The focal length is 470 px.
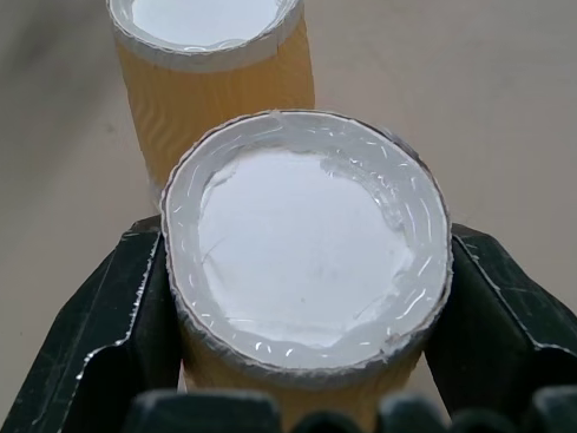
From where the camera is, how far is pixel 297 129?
0.089 metres

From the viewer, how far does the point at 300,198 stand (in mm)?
84

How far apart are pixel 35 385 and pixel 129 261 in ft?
0.076

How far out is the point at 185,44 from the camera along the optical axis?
116 mm

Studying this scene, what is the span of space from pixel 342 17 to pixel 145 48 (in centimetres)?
15.8

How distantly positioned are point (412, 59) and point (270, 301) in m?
0.192

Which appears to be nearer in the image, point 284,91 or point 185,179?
point 185,179

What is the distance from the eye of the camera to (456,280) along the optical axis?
80mm

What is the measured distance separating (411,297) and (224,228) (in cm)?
3.2

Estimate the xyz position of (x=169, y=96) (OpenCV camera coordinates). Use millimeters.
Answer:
(-32, -32, 123)

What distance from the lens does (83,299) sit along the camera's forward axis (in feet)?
0.214

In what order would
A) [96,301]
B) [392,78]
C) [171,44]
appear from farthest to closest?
[392,78] → [171,44] → [96,301]

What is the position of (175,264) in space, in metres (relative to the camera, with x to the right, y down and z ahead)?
(-0.018, 0.008, 0.073)

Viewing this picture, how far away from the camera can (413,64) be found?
228 millimetres

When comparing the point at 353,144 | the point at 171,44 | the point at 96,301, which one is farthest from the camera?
the point at 171,44

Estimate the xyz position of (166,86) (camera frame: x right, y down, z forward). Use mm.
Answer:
(-32, -34, 121)

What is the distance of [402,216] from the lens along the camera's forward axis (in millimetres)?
81

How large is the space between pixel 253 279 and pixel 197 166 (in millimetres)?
23

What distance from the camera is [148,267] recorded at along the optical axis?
72 millimetres

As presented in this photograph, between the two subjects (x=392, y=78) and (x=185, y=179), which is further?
(x=392, y=78)

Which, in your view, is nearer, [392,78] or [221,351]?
[221,351]

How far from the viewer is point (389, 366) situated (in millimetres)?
69
